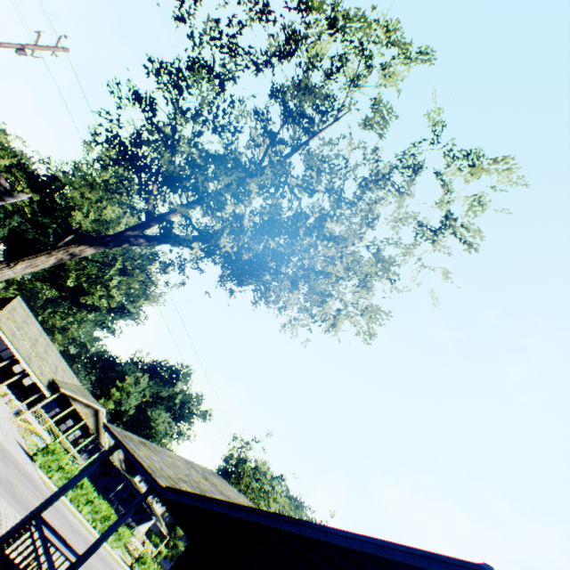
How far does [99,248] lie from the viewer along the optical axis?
8953 mm

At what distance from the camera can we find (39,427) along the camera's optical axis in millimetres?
32344

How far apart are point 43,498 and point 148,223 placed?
2326 cm

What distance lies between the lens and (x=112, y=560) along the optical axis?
26.2 m

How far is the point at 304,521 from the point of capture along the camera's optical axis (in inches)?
218

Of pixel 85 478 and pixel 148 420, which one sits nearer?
pixel 85 478

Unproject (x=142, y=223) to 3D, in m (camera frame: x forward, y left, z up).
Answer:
(9.61, 4.82, 2.06)

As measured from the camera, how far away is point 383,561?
203 inches

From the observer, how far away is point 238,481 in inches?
1903

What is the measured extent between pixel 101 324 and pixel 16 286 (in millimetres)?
35954

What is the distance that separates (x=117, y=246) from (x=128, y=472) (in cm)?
5428

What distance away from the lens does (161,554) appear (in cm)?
6241

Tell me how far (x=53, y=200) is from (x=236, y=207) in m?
55.9

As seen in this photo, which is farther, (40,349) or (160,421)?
(160,421)

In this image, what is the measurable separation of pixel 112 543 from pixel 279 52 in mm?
43158

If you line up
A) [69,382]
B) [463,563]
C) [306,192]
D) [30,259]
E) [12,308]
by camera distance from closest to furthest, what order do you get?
[463,563], [30,259], [306,192], [12,308], [69,382]

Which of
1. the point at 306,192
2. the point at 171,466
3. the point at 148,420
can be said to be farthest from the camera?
the point at 148,420

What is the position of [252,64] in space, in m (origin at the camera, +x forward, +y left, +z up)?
(7.27, 0.83, 5.62)

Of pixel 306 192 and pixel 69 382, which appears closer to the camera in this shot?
pixel 306 192

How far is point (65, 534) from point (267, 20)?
97.0 ft

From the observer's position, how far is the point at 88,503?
90.6ft

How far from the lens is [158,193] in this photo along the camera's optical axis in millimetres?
9031

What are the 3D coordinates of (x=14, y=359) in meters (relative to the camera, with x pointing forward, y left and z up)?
(34.09, 32.34, -8.90)
